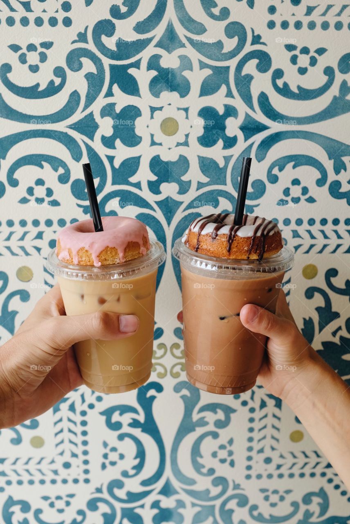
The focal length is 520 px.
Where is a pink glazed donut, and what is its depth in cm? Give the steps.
Pixel: (103, 242)
Endpoints: (56, 247), (148, 236)
Apparent size = √((148 - 56)² + (247 - 236)²) = 93 px
Actual size ≈ 7.6 cm
Depth = focal length × actual size / apparent size = 520 × 7.6 / 93 = 42.5 cm
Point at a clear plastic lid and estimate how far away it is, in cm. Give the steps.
Pixel: (233, 263)
Endpoints: (174, 256), (293, 265)
Apparent size = √((293 - 174)² + (265 - 256)²) = 119 px
Actual size ≈ 9.9 cm
Depth = focal length × actual size / apparent size = 520 × 9.9 / 119 = 43.3 cm
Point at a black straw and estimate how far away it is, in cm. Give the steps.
Pixel: (93, 197)
Endpoints: (86, 164), (99, 230)
Apparent size = √((99 - 86)² + (230 - 164)²) = 67 px
Actual size ≈ 5.8 cm
Depth = focal length × actual size / apparent size = 520 × 5.8 / 67 = 45.0 cm
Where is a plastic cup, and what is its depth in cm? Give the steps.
Pixel: (116, 299)
Endpoints: (108, 265), (119, 392)
Apparent size = √((119 - 108)² + (392 - 265)²) = 127 px
Actual size ≈ 11.0 cm
Depth = focal length × actual size / apparent size = 520 × 11.0 / 127 = 45.0 cm
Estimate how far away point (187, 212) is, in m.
0.536
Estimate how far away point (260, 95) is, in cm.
51.7
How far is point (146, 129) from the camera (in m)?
0.519
